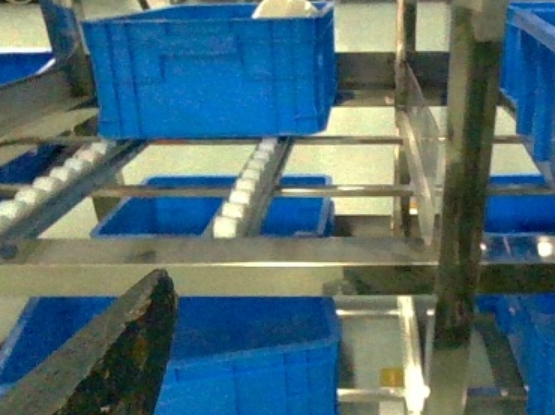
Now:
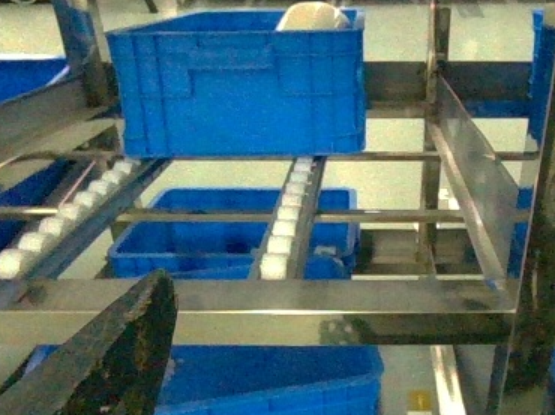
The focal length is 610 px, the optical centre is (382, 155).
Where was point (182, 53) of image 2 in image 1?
[152, 39]
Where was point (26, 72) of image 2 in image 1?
[13, 64]
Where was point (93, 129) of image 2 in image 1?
[77, 117]
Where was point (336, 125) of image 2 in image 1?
[298, 107]
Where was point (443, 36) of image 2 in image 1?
[410, 28]
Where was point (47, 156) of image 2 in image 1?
[31, 141]
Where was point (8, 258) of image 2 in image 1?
out of view
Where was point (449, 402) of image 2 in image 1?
[412, 372]
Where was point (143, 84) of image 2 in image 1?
[116, 69]
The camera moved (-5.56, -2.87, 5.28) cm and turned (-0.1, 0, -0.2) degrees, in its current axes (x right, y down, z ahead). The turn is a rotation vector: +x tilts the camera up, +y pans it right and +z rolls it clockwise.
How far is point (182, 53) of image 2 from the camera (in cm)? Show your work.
Match in image 1: (152, 39)
Lens distortion: small
With the camera's turn undone = (152, 39) rotated by (0.1, 0, 0.2) degrees = (152, 37)
Parallax in x = 152 - 182 = -30 px
Pixels from centre = 152 - 382 = -230 px
Depth = (focal length × move right - pixels from centre × move ahead) / parallax = (610 × (-5.56) - (-230) × 5.28) / (-30) = (-3391.6 - (-1214.4)) / (-30) = -2177.2 / (-30) = 72.6 cm
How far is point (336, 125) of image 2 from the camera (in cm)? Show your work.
Match in image 1: (298, 107)
Lens distortion: small
With the camera's turn undone = (298, 107) rotated by (0.1, 0, 0.2) degrees = (298, 106)
Parallax in x = 298 - 336 = -38 px
Pixels from centre = 298 - 382 = -84 px
Depth = (focal length × move right - pixels from centre × move ahead) / parallax = (610 × (-5.56) - (-84) × 5.28) / (-38) = (-3391.6 - (-443.52)) / (-38) = -2948.08 / (-38) = 77.6 cm
